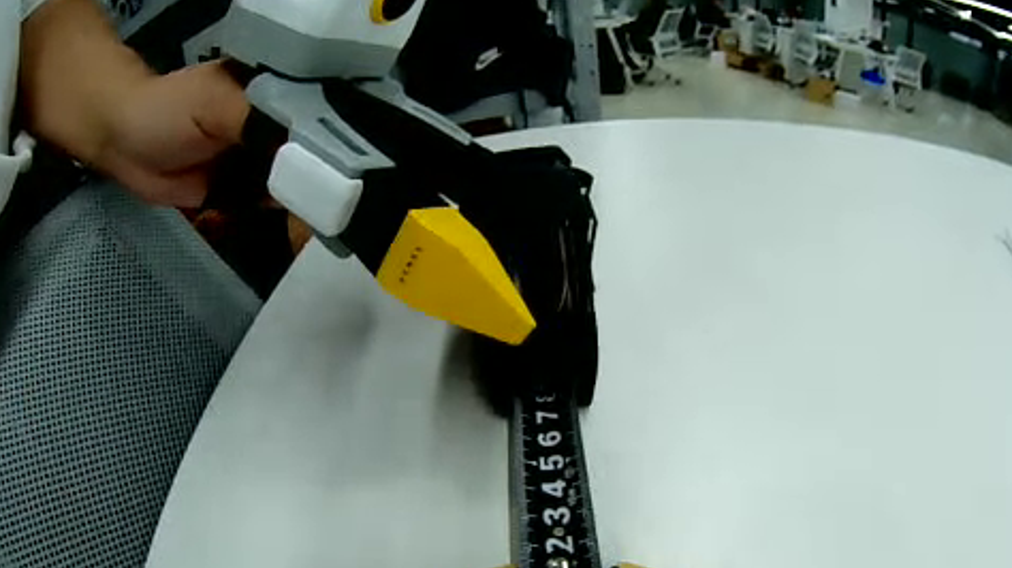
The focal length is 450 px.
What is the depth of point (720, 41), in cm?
394.3
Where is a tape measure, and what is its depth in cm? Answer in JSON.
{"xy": [558, 562], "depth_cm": 11.2}
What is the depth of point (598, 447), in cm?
17.0
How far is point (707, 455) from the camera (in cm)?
16.0
